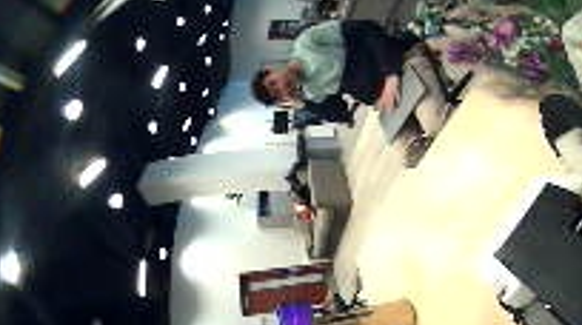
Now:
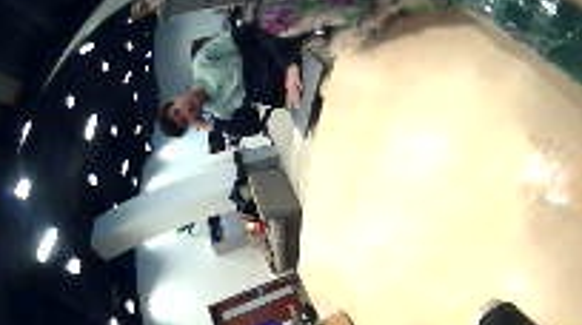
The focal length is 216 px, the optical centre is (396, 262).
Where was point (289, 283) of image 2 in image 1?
[322, 271]
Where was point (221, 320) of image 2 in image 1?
[247, 290]
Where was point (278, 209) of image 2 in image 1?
[329, 199]
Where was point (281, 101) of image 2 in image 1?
[372, 100]
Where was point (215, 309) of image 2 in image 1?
[245, 278]
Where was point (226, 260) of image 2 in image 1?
[266, 236]
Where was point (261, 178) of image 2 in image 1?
[320, 166]
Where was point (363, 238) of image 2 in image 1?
[462, 238]
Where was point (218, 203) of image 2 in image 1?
[272, 180]
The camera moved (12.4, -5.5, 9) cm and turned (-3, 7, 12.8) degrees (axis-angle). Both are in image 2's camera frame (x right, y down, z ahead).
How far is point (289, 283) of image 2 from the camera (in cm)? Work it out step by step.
In image 1: (322, 271)
Lens distortion: too large to triangulate
Depth by eye ≈ 420.2 cm
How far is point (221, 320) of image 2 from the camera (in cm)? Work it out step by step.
In image 1: (247, 290)
Lens distortion: too large to triangulate
Depth by eye ≈ 328.8 cm
